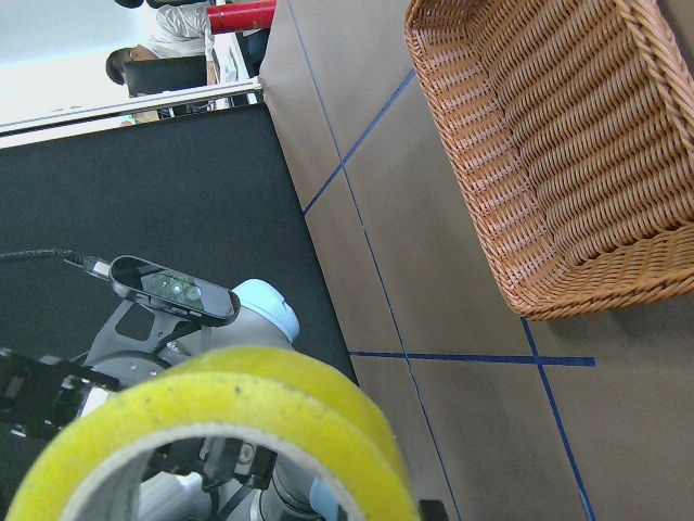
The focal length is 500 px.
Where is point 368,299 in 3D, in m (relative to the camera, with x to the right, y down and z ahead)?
(0.043, 0.088, 1.095)

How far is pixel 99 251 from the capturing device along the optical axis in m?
1.26

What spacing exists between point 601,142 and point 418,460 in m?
0.86

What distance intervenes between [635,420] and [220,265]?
3.453ft

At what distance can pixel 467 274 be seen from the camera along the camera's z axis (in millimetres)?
687

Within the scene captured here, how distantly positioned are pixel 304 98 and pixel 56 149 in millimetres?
659

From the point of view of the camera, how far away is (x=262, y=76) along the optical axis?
1.37 metres

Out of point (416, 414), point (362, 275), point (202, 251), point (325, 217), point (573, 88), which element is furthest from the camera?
point (202, 251)

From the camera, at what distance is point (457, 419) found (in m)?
0.85

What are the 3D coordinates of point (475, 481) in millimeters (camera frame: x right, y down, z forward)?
(216, 378, 851)

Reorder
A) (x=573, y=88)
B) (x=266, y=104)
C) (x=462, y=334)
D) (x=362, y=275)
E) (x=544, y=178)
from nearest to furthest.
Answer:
(x=573, y=88)
(x=544, y=178)
(x=462, y=334)
(x=362, y=275)
(x=266, y=104)

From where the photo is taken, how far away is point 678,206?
373mm

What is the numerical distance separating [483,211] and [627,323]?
170 mm

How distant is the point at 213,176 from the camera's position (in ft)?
4.44

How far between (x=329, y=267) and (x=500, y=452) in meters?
0.68

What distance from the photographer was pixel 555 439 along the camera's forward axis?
1.993 ft

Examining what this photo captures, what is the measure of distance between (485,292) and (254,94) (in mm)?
1020

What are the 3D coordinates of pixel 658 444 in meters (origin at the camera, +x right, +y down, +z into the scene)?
(0.288, 0.172, 0.463)

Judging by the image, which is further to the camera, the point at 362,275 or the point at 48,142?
the point at 48,142

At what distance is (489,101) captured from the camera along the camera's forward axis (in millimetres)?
527

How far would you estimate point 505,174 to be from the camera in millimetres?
518

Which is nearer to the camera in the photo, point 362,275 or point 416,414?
point 416,414

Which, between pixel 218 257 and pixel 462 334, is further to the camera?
pixel 218 257
